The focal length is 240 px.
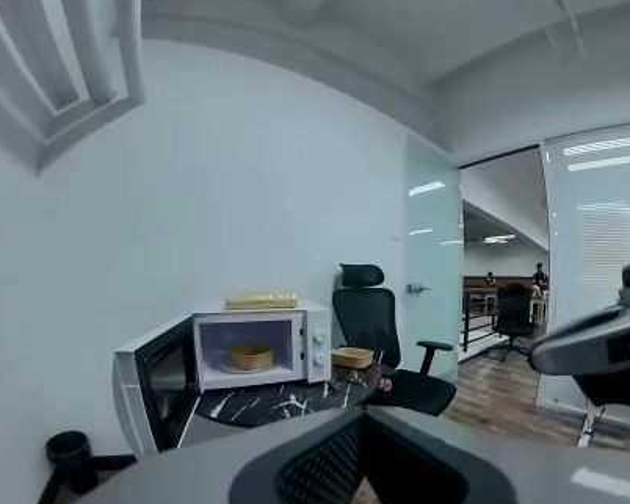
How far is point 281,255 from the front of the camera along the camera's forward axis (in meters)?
1.36

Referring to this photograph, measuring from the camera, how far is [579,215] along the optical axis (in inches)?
47.30

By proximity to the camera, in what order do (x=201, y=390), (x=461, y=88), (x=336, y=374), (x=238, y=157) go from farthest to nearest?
1. (x=461, y=88)
2. (x=238, y=157)
3. (x=336, y=374)
4. (x=201, y=390)

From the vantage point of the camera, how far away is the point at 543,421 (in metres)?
0.92

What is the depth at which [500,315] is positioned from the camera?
2.72 metres

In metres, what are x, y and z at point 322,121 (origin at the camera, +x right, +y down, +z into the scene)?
(0.022, -0.904, 1.591)

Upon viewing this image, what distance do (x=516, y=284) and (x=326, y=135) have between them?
3265 millimetres

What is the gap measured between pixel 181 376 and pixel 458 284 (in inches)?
91.17

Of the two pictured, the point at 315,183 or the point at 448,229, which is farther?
the point at 448,229

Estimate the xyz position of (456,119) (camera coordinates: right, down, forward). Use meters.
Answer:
(1.521, -1.596, 2.292)

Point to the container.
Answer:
(248,356)

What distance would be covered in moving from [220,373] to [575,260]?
2.42 m

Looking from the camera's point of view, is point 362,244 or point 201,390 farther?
point 362,244

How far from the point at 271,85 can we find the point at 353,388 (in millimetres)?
1760

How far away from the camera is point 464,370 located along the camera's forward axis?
213.9 cm

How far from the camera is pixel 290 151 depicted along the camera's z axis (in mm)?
1460

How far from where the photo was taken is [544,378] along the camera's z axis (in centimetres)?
116.7

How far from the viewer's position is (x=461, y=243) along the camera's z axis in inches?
84.18
